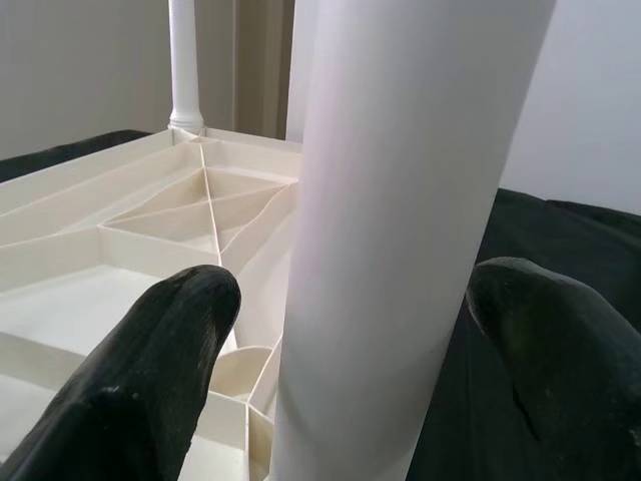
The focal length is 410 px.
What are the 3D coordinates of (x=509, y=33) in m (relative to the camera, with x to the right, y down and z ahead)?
(0.029, -0.031, 0.061)

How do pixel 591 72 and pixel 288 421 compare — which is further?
pixel 591 72

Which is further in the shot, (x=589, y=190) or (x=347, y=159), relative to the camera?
(x=589, y=190)

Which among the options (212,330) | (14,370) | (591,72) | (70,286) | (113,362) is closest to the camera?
(113,362)

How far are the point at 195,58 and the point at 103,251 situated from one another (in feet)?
1.128

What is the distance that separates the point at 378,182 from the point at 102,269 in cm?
28.3

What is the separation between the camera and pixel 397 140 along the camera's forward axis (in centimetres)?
6.3

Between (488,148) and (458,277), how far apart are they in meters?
0.026

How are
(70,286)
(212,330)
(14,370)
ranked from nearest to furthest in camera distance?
(212,330), (14,370), (70,286)

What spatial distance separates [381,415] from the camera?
86 millimetres

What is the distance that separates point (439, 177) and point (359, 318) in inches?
1.16

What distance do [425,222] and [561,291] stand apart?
2.9 cm

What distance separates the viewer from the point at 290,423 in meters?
0.094

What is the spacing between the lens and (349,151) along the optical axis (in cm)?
6.6

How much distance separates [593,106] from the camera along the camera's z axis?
46.2 cm

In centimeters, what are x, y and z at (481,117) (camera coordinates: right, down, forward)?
(2.5, -1.9, 6.3)

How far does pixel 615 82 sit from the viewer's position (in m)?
0.449

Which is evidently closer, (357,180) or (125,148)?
(357,180)

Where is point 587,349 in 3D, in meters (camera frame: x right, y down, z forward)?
(0.042, 0.018, 0.063)

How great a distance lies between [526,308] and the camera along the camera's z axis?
77 millimetres

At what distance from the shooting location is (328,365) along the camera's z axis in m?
0.082

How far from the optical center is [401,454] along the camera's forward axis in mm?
98

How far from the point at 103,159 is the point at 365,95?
1.455 ft
